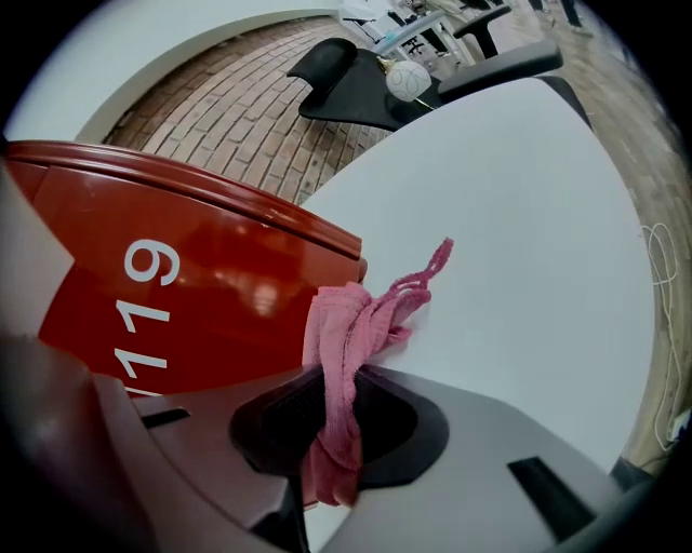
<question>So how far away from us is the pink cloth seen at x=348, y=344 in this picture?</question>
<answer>9.8 cm</answer>
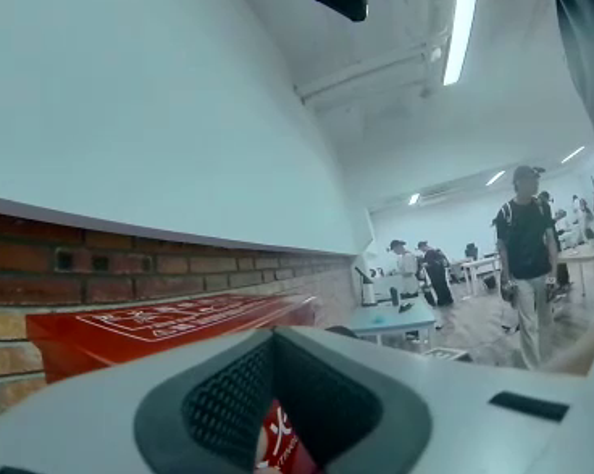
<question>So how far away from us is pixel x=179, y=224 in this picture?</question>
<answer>47.1 cm</answer>
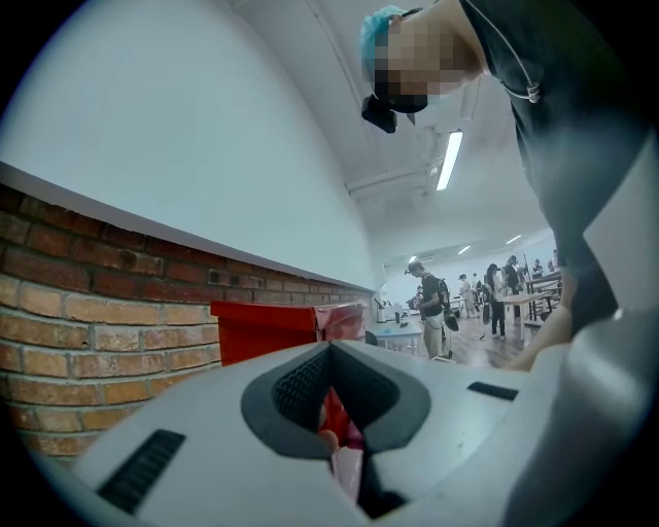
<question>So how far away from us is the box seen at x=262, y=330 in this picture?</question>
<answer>17.7 cm</answer>
